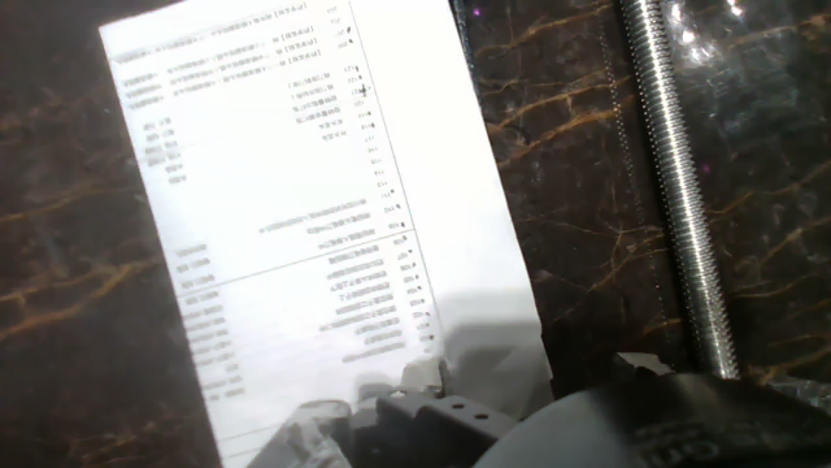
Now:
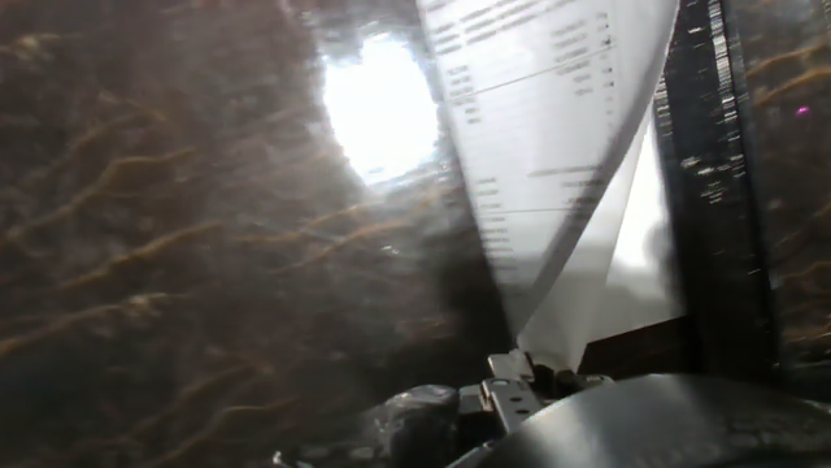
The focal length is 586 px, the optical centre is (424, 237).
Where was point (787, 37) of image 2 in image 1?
[547, 81]
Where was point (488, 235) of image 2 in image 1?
[193, 322]
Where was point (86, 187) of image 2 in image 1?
out of view
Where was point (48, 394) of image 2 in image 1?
out of view
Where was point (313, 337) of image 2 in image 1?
out of view
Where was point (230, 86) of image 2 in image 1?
out of view
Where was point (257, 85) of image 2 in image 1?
out of view
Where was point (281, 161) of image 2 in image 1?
out of view
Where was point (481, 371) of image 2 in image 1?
out of view
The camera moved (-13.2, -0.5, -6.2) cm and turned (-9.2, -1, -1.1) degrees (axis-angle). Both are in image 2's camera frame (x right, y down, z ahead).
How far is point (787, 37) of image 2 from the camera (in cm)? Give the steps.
Same point in image 1: (547, 81)
Lens distortion: small
Corrected for the turn = (547, 81) rotated by (9.2, 1, 1.1) degrees = (569, -23)
Disparity in x = 569 - 787 = -218 px
Pixels from centre = 569 - 424 = 145 px
Depth = (focal length · move right - pixels from centre · move ahead) / disparity = (586 · (-13.2) - 145 · (-6.2)) / (-218) = (-7735.2 - (-899)) / (-218) = -6836.2 / (-218) = 31.4 cm
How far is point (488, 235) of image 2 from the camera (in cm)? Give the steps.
Same point in image 1: (193, 322)
Lens distortion: small
Corrected for the turn = (193, 322) rotated by (9.2, 1, 1.1) degrees = (206, 223)
Disparity in x = 206 - 488 = -282 px
Pixels from centre = 206 - 424 = -218 px
Depth = (focal length · move right - pixels from centre · move ahead) / disparity = (586 · (-13.2) - (-218) · (-6.2)) / (-282) = (-7735.2 - 1351.6) / (-282) = -9086.8 / (-282) = 32.2 cm
